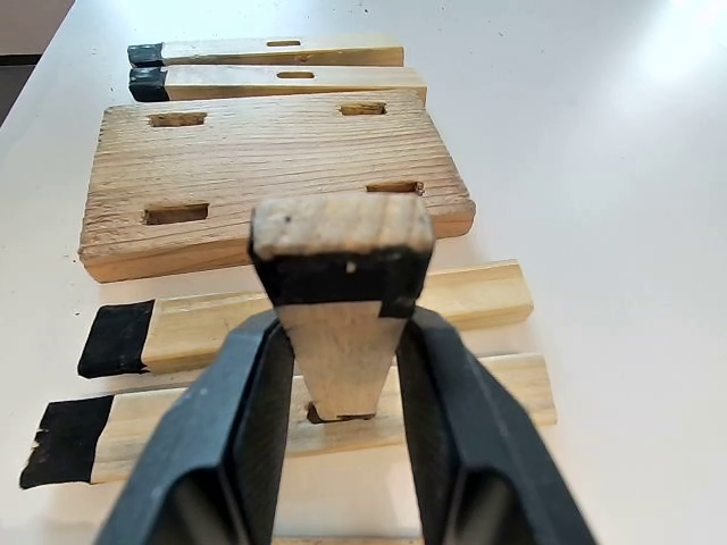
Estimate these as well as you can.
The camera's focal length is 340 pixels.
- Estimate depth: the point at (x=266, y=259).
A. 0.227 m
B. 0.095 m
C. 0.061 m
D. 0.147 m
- C
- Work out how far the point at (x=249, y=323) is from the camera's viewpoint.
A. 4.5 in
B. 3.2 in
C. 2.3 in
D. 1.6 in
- B
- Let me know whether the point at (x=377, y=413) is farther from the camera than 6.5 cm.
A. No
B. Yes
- B
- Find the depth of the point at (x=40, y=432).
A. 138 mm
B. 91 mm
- A
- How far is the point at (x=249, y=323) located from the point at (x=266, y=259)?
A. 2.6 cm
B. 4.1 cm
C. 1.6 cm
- A
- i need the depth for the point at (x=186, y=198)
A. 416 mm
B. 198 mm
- B
